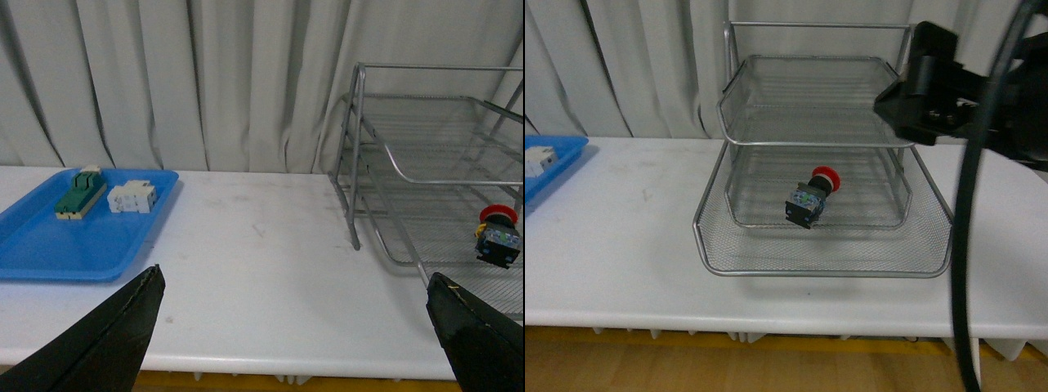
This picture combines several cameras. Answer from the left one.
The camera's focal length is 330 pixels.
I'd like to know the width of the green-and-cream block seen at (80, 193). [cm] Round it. about 6 cm
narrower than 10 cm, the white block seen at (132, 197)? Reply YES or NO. YES
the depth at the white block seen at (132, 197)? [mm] about 593 mm
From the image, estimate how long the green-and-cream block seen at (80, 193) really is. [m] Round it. about 0.12 m
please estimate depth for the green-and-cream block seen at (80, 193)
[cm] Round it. about 60 cm
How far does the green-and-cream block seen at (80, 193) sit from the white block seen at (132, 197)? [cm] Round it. about 10 cm
